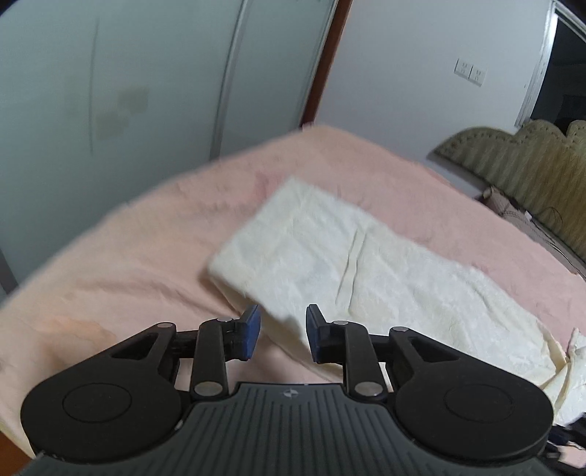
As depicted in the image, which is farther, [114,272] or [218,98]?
[218,98]

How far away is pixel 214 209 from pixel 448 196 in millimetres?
566

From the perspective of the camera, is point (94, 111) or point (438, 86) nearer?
point (94, 111)

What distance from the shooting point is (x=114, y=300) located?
0.18 meters

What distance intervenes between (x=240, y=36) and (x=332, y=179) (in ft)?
2.18

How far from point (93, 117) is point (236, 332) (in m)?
0.58

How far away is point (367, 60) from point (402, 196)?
4.098 feet

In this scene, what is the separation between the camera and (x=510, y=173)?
1123mm

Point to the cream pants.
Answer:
(352, 264)

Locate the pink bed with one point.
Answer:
(128, 256)

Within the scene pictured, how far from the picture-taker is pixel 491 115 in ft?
3.52

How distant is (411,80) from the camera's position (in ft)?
3.93

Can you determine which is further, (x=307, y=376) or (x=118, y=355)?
(x=307, y=376)

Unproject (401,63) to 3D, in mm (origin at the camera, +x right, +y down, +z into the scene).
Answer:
(613, -1008, 1174)

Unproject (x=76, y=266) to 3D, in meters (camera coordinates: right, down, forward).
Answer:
(-0.194, 0.019, 0.191)

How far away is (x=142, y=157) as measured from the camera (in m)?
0.61

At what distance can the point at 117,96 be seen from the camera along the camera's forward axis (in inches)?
17.38

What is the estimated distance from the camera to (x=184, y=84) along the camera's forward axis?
1.984 ft

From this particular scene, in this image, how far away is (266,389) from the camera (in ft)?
0.20
